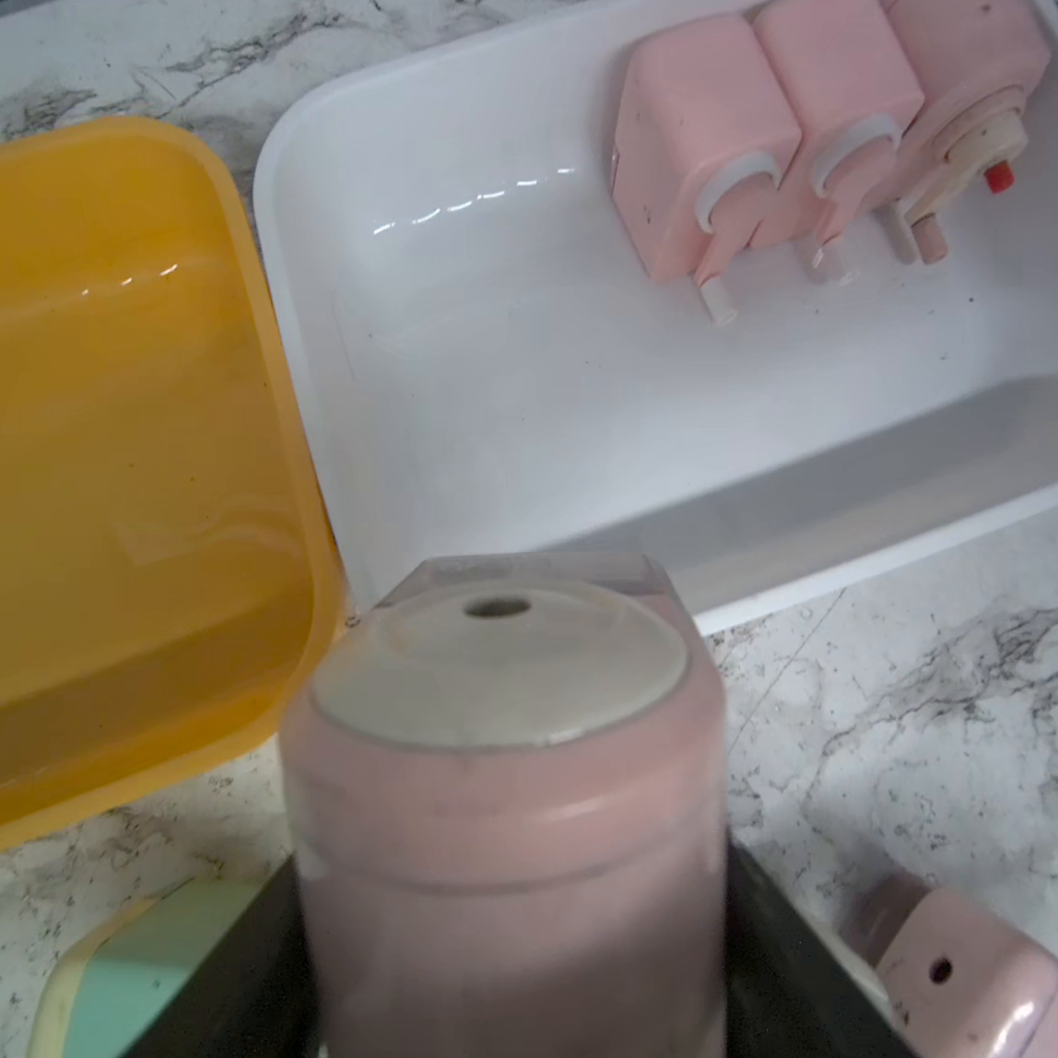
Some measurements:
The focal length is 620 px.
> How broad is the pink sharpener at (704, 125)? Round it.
8 cm
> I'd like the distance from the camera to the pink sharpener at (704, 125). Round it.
24 cm
